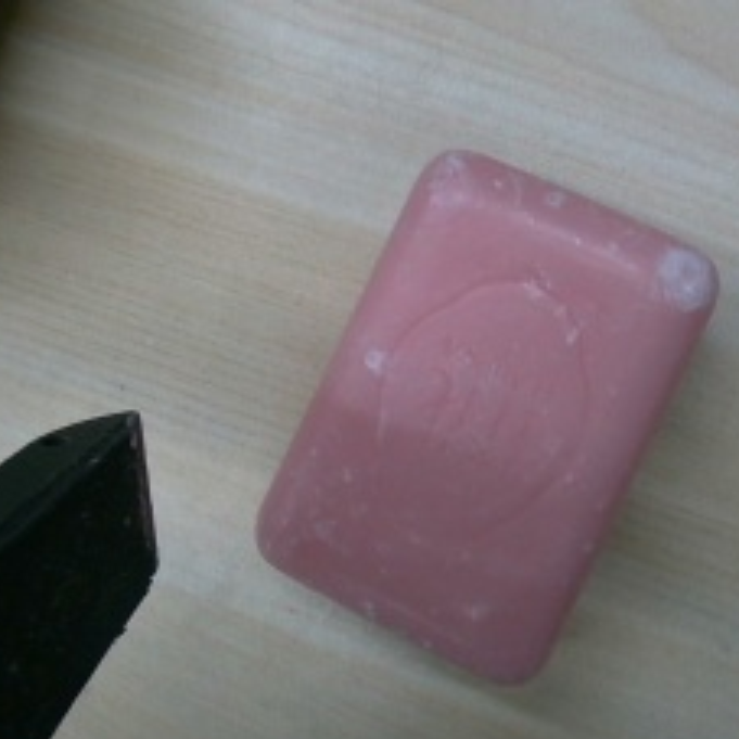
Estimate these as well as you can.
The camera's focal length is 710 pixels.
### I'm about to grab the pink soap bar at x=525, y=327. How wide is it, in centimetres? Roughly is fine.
5 cm

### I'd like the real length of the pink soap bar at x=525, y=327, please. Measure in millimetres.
74 mm

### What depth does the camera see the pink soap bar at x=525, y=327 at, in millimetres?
110 mm

